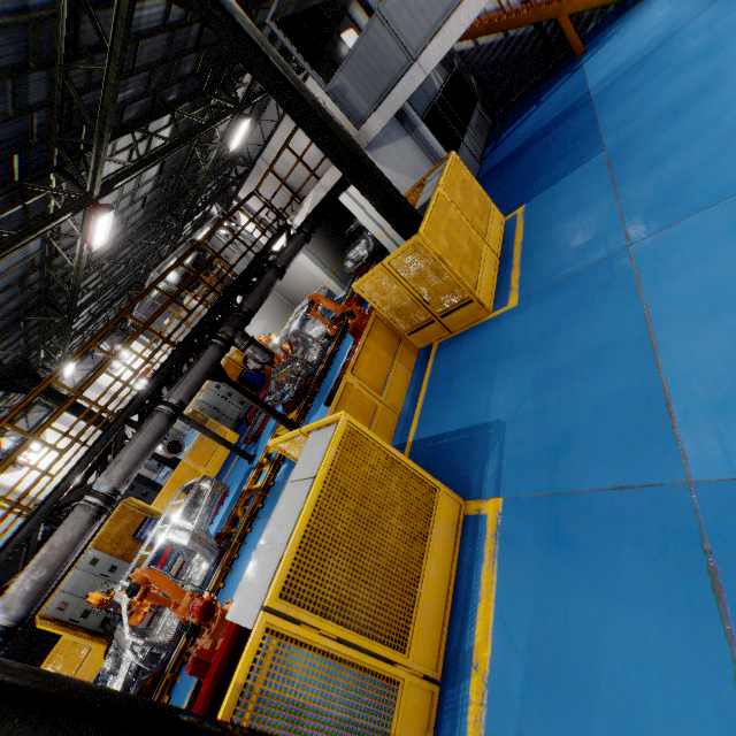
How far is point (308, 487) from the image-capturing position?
386 centimetres

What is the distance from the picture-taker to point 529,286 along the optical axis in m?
7.10

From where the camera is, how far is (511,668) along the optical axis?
137 inches

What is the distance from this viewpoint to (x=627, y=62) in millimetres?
10320

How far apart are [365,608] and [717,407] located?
394cm

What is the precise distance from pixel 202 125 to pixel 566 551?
15.6m

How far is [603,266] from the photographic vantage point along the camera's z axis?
595 cm

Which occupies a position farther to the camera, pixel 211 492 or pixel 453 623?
pixel 211 492

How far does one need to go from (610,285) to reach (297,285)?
16.0m

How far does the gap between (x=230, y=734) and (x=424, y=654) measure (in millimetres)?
2847

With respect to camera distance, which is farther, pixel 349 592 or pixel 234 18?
pixel 234 18

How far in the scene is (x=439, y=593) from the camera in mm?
4281

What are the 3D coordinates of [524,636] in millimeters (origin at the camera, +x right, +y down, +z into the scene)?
(1516, 2594, 3555)

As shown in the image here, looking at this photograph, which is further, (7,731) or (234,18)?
(234,18)

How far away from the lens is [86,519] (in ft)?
20.5

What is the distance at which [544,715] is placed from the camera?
3094 mm

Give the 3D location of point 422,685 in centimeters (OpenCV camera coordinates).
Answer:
(55, 321, 372)

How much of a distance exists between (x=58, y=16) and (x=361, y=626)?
10733 mm

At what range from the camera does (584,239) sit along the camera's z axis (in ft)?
22.1

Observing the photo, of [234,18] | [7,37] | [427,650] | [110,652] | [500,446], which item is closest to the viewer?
[427,650]

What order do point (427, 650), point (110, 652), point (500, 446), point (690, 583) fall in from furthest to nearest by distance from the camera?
point (110, 652) > point (500, 446) > point (427, 650) > point (690, 583)

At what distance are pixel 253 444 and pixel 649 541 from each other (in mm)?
12965

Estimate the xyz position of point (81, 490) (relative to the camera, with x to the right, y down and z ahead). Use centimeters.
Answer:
(-527, 225, 676)
